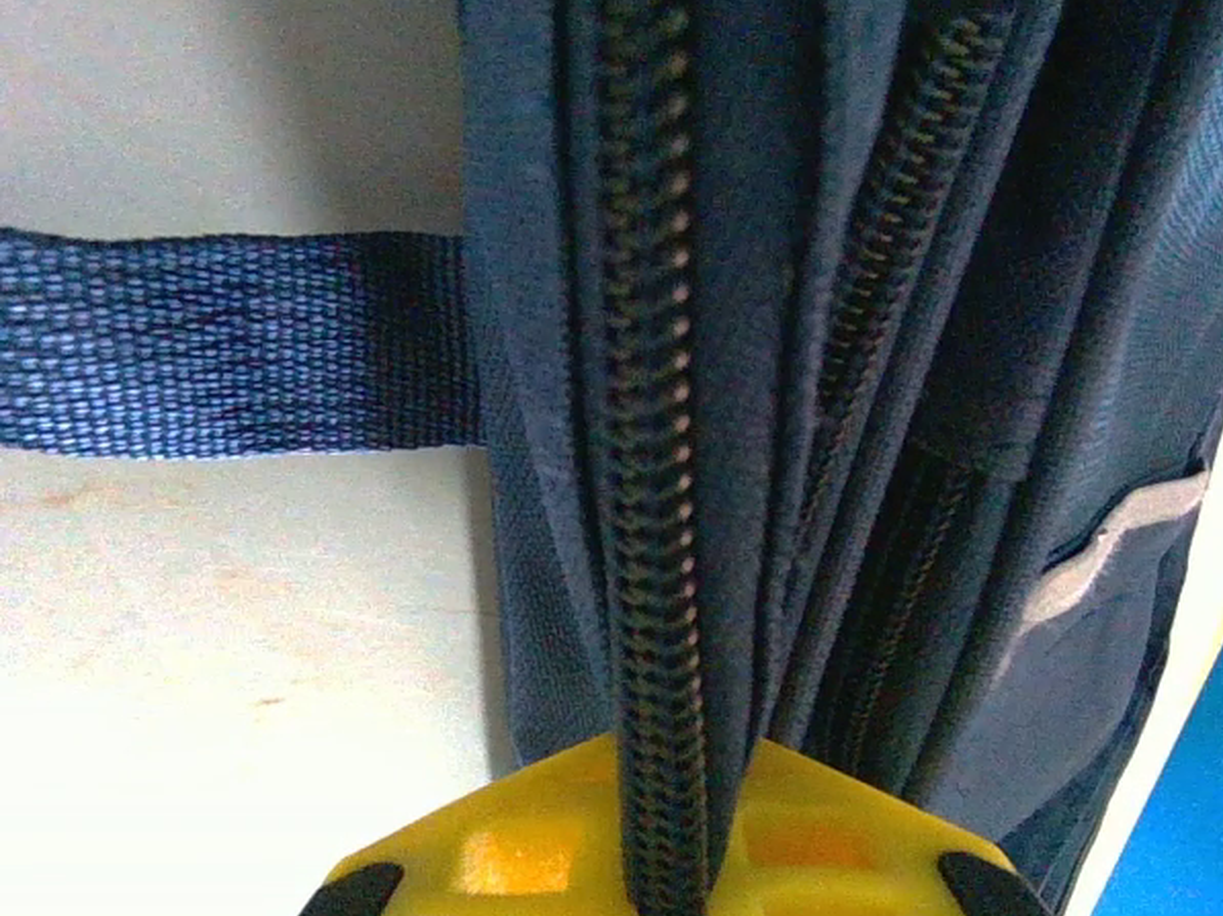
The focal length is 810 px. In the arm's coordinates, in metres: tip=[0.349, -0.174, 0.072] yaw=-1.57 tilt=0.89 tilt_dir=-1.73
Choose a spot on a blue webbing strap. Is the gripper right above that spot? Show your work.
Blue webbing strap: at (224, 339)
Spot straight below the gripper: (402, 587)
Error right in the image ≈ -0.015 m
Error up in the image ≈ 0.047 m
Image right, in the arm's axes = (cos(yaw), sin(yaw)) = (cos(-1.57), sin(-1.57)) = (0.001, -1.000)
Image up, in the arm's axes = (-sin(yaw), cos(yaw)) = (1.000, 0.001)
Move = error right × image right + error up × image up = -0.015 × (0.001, -1.000) + 0.047 × (1.000, 0.001) = (0.047, 0.015) m
Target = tip + move = (0.349, -0.174) + (0.047, 0.015) = (0.396, -0.159) m
Distance to move = √(0.047² + 0.015²) = 0.049 m
Lined up (within 0.02 m)? 0.049 ≥ 0.02, so no
